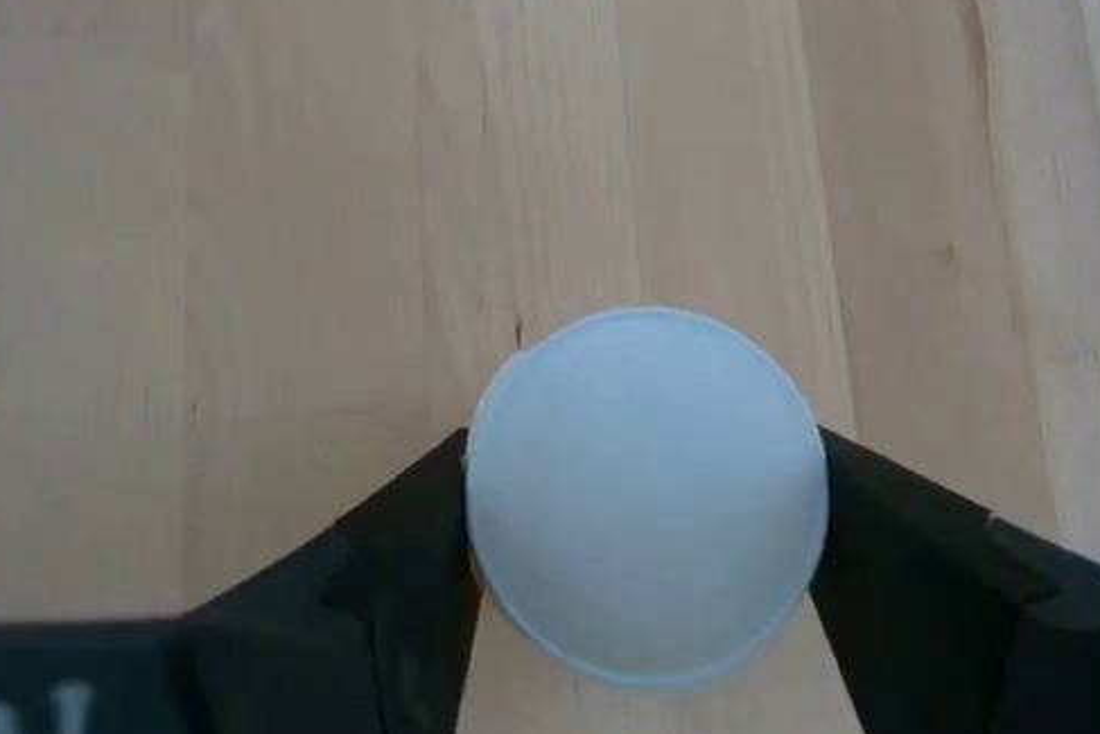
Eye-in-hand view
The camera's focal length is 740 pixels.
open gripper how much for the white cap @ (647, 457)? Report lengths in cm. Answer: The width of the white cap @ (647, 457) is 4.4 centimetres.
